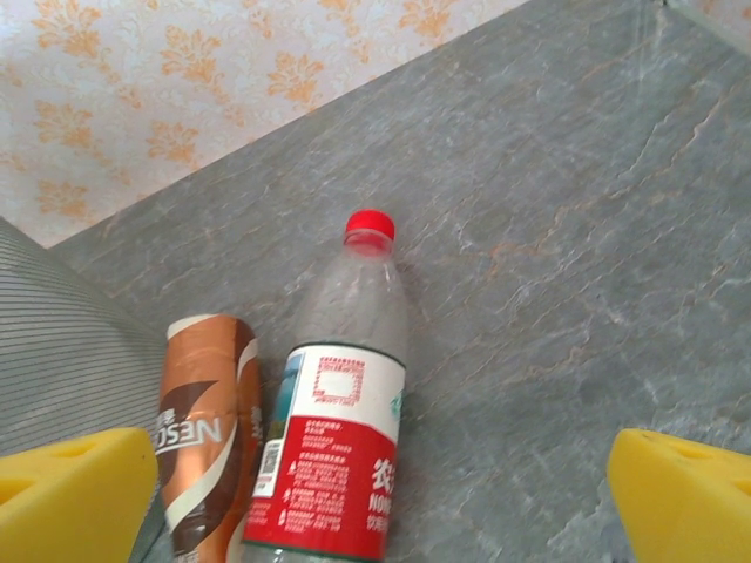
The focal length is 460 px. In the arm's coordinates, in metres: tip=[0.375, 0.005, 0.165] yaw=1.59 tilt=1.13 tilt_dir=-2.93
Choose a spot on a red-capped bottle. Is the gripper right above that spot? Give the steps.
Red-capped bottle: at (346, 399)
Going straight down, the gripper lands at: (511, 538)
Gap right in the image: about -0.056 m
Gap up in the image: about 0.053 m
Image right, in the arm's axes = (cos(yaw), sin(yaw)) = (cos(1.59), sin(1.59)) = (-0.019, 1.000)
Image up, in the arm's axes = (-sin(yaw), cos(yaw)) = (-1.000, -0.019)
Move = gap right * image right + gap up * image up = -0.056 * (-0.019, 1.000) + 0.053 * (-1.000, -0.019) = (-0.052, -0.057) m
Target = tip + move = (0.375, 0.005) + (-0.052, -0.057) = (0.323, -0.052) m
Length of the move = sqrt((-0.052)^2 + (-0.057)^2) = 0.077 m
Lined up (within 0.02 m)? 0.077 >= 0.02, so no
